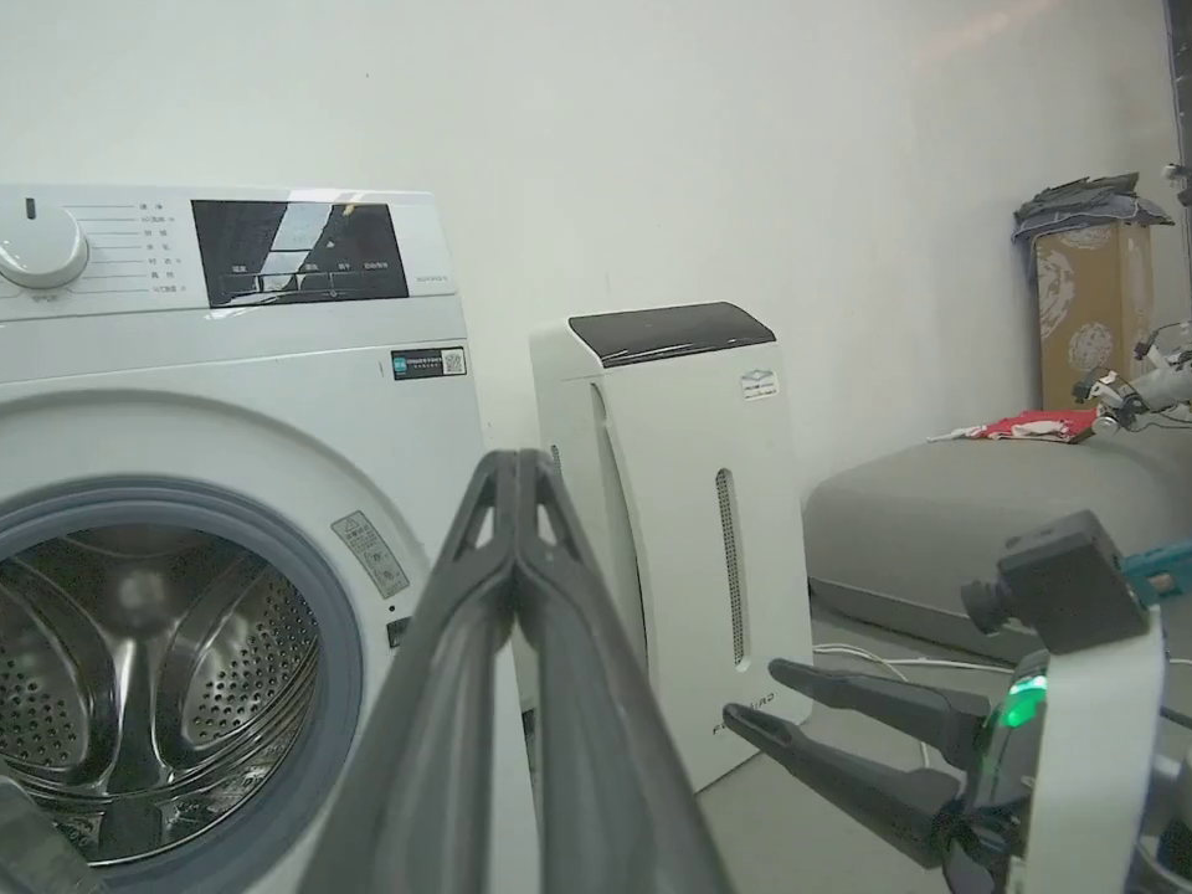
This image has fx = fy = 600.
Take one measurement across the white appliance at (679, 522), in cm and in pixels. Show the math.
Actual span ~ 73.2 cm
Opposite edges: (648, 309), (717, 777)
Span in pixels = sqrt((717 - 648)**2 + (777 - 309)**2) = 473 px
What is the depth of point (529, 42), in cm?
106.3
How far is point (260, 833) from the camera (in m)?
0.460
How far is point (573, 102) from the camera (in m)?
1.110
